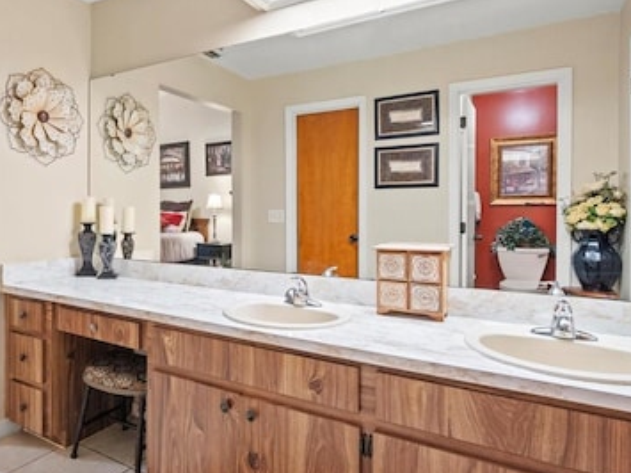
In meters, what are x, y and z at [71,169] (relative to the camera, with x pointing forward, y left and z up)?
(2.55, 1.44, 0.39)

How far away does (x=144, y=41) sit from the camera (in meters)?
2.45

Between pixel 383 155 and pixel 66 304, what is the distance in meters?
1.56

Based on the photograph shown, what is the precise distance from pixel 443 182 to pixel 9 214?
2097 millimetres

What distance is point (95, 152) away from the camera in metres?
2.65

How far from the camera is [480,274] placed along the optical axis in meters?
1.90

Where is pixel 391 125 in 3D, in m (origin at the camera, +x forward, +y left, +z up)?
(2.01, -0.29, 0.46)

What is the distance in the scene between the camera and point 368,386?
4.76ft

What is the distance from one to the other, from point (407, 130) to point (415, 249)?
1.66 feet

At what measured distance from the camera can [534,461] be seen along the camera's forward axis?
4.24 ft

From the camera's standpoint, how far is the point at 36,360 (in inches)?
85.4

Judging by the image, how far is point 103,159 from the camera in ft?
8.70

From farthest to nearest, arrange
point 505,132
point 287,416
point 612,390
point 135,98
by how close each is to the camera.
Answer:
point 135,98, point 505,132, point 287,416, point 612,390

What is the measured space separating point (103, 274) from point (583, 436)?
7.26ft

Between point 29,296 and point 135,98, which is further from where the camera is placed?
point 135,98

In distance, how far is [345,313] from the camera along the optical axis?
1837 mm

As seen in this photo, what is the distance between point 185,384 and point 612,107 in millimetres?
1737

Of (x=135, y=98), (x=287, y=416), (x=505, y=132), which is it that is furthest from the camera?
(x=135, y=98)

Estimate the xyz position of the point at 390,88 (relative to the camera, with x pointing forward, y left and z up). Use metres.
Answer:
(2.01, -0.28, 0.62)

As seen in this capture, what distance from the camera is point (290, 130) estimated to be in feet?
7.21

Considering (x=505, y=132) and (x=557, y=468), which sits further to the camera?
(x=505, y=132)

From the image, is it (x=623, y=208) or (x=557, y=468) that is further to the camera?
(x=623, y=208)

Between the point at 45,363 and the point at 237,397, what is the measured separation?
46.2 inches
